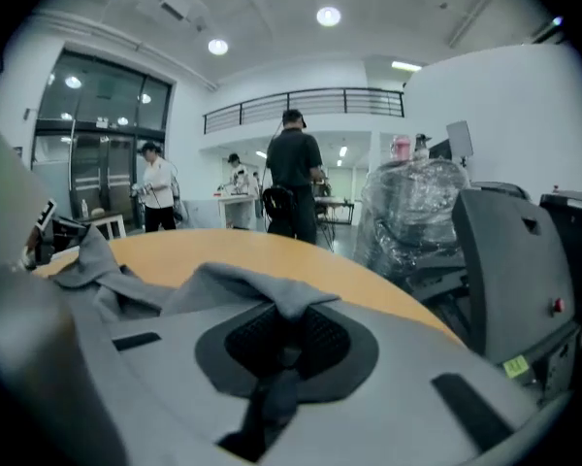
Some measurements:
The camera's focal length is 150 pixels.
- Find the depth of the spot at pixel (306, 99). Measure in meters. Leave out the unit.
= 2.996
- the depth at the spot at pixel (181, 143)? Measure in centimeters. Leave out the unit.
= 338.7
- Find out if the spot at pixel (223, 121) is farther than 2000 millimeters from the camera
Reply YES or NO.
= YES
